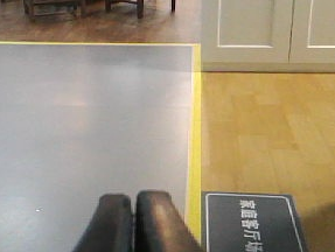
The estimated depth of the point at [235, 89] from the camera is 118.6 in.
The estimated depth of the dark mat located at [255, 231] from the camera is 71.7 in.
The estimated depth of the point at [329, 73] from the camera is 129.0 in.
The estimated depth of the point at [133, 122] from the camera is 101.7 in.
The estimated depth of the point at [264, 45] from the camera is 131.1 in.
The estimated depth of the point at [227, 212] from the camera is 75.7 in.
